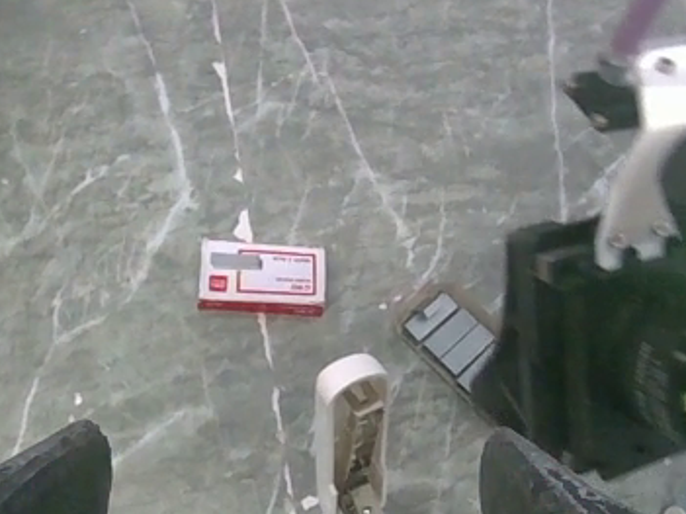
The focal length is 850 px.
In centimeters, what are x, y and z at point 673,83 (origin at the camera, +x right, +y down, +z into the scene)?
(10.9, -5.7, 28.6)

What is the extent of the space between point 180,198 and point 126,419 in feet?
0.46

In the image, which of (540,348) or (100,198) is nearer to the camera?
(540,348)

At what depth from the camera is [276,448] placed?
42.8cm

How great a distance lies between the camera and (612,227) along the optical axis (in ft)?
0.97

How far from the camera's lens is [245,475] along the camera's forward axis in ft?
1.37

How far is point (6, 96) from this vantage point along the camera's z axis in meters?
0.51

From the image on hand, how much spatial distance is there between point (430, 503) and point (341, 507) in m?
0.06

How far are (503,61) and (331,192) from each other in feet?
0.56

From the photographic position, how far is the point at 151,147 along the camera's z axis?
1.678 feet

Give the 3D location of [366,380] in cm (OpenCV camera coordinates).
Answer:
(0.9, 5.0, 33.7)

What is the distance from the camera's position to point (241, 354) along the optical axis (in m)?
0.45

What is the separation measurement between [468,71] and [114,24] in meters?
0.23

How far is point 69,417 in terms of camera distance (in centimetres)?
41.8

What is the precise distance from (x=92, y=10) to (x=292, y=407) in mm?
297

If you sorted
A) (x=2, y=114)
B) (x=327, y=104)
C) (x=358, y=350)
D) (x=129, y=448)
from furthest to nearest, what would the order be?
(x=327, y=104), (x=2, y=114), (x=358, y=350), (x=129, y=448)

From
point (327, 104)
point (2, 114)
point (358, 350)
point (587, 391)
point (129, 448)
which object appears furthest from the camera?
point (327, 104)

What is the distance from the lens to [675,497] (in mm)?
453

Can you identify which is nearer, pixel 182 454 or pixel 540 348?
pixel 540 348

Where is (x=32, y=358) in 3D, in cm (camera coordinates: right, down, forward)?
(-16.1, 5.3, 43.0)

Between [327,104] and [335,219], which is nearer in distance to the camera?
[335,219]

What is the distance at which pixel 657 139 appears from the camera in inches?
10.93

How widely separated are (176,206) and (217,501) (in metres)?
0.17
